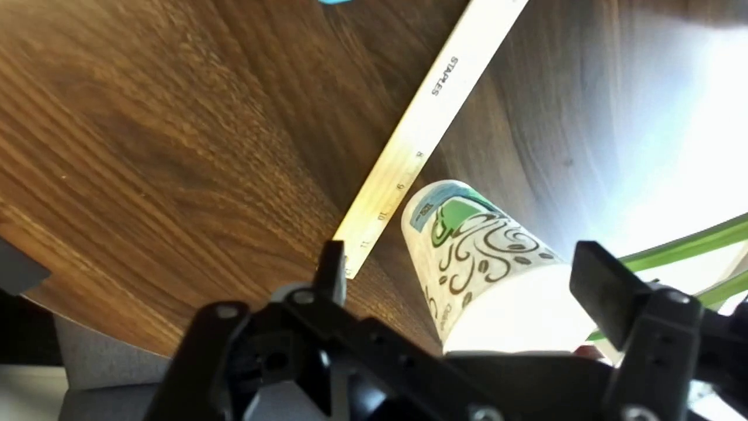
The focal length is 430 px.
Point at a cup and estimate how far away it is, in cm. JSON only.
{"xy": [505, 307], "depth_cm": 20.2}
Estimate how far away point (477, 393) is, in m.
0.07
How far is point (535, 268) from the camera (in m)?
0.20
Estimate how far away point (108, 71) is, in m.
0.21
